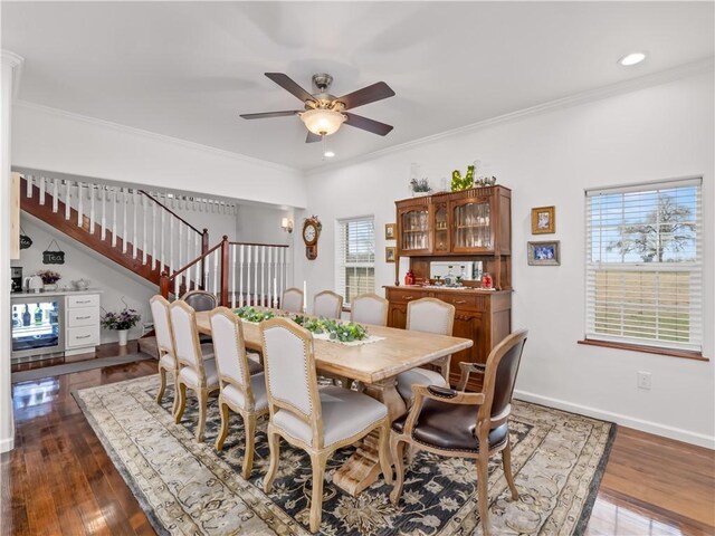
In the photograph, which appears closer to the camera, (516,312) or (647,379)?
(647,379)

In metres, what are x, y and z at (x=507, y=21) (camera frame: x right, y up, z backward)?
(0.95, 1.56, -2.27)

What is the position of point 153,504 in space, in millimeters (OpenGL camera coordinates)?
(-1165, -1350, -2051)

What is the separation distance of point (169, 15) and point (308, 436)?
2.64 meters

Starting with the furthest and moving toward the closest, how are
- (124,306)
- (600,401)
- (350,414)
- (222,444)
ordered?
(124,306) → (600,401) → (222,444) → (350,414)

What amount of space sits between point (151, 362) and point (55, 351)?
1460mm

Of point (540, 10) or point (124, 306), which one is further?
point (124, 306)

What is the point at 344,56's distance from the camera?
265cm

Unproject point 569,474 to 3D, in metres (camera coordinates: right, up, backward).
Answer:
(1.38, -1.34, -2.34)

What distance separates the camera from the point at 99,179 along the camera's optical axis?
3.97 meters

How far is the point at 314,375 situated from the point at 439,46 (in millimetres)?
2368

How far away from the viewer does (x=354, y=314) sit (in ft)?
12.6

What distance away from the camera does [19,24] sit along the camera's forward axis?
231 cm

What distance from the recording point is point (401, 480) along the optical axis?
2.04 meters

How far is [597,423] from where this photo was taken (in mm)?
3080

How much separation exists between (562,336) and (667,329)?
2.55 ft

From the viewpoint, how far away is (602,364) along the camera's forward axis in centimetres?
320

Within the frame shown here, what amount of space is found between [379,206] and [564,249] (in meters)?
2.39

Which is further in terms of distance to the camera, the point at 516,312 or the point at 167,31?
the point at 516,312

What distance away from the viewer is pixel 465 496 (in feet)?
6.95

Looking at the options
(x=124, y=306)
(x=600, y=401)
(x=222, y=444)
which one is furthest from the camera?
(x=124, y=306)

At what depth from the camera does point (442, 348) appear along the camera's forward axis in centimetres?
242

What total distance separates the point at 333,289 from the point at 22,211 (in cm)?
432
